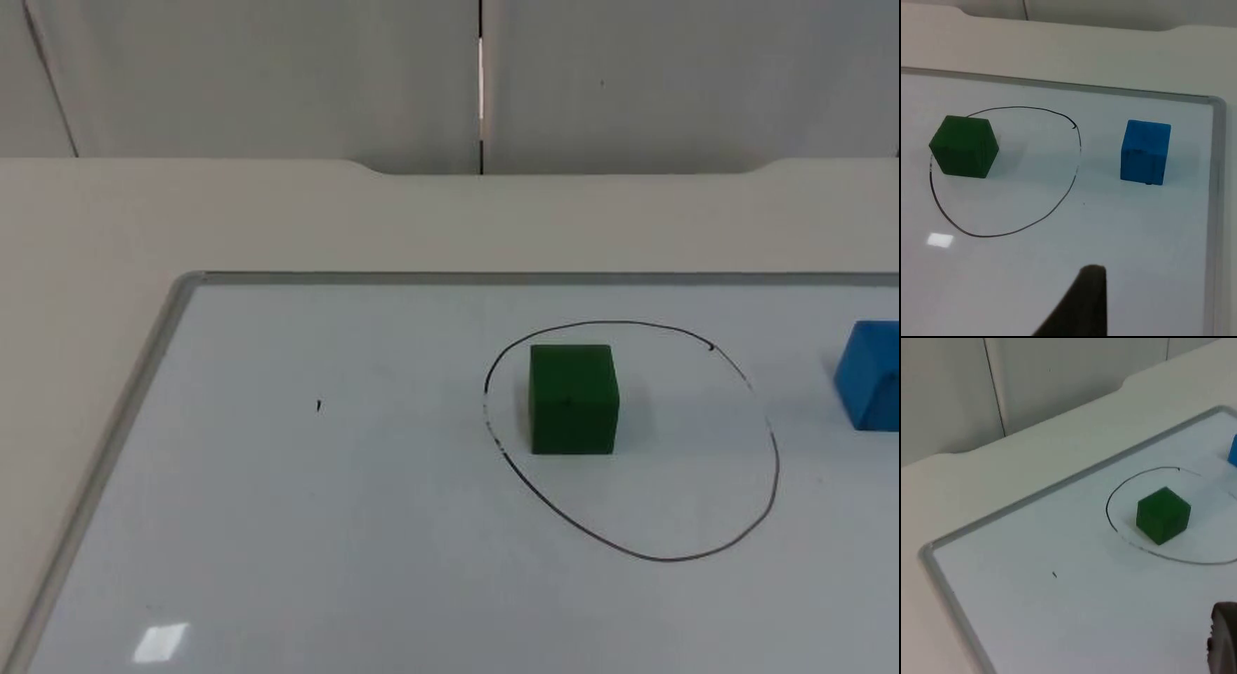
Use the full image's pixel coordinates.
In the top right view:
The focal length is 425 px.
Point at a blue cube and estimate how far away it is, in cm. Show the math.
Position in the image: (1145, 152)
Edge pixels: (1140, 181), (1148, 122)
Span in the image = √((1148 - 1140)² + (181 - 122)²) = 60 px
Actual span ≈ 6.9 cm
Depth = focal length · actual span / span in the image = 425 · 6.9 / 60 = 48.9 cm
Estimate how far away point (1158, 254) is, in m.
0.432
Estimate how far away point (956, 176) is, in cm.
50.0
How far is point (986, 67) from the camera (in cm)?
65.3
